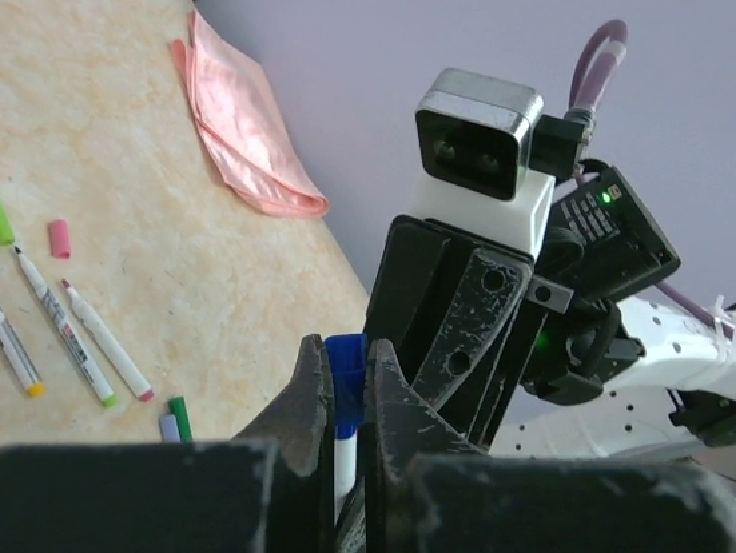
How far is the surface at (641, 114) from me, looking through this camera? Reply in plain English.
The depth is 725 mm.
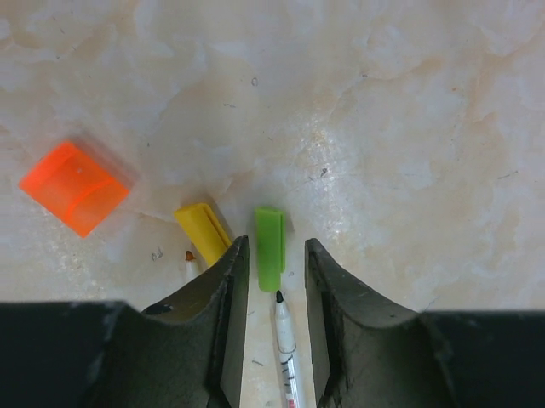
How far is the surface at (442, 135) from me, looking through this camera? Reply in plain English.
The depth is 163 mm.
